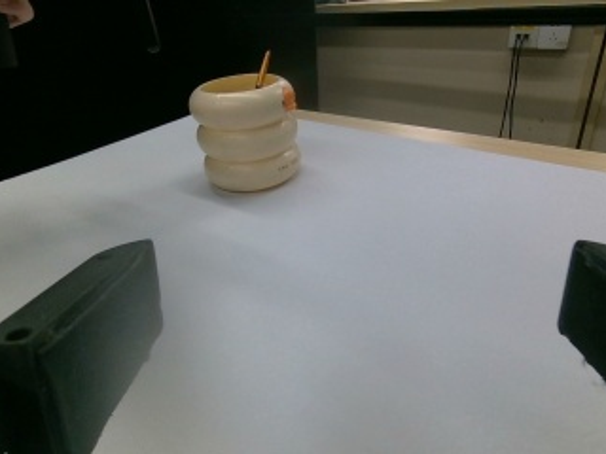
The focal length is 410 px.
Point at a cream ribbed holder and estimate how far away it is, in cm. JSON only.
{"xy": [243, 112], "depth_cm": 36.7}
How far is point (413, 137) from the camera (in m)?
0.56
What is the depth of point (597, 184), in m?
0.37
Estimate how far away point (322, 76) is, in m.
1.81
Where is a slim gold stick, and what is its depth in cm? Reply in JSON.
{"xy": [264, 65], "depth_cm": 42.3}
